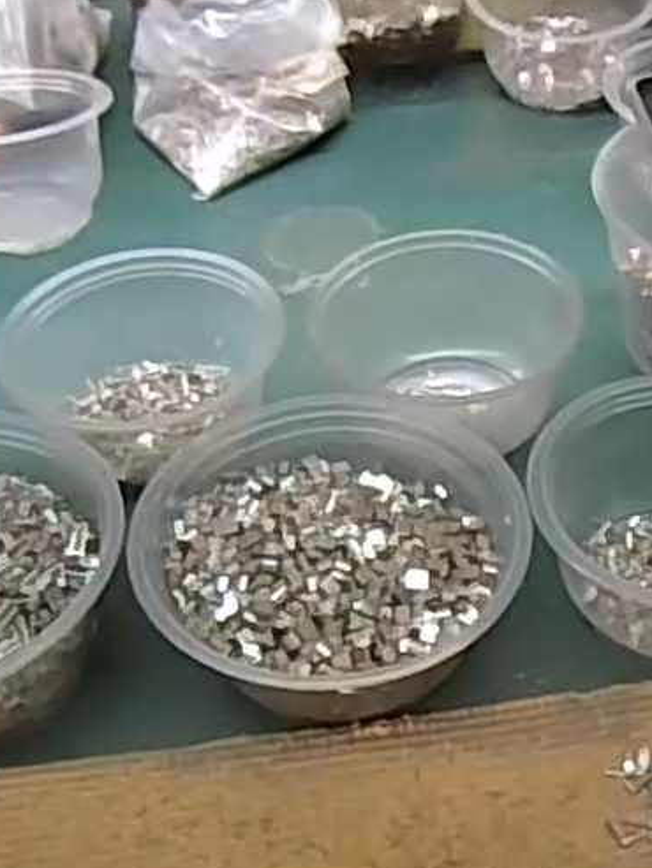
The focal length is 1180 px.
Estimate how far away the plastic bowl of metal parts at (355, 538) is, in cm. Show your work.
Edge pixels: (126, 558), (531, 558)
Physical size ≈ 15.0 cm
Size in pixels = 531 − 126 = 405 px
Depth = focal length × physical size / size in pixels = 1180 × 15.0 / 405 = 43.7 cm
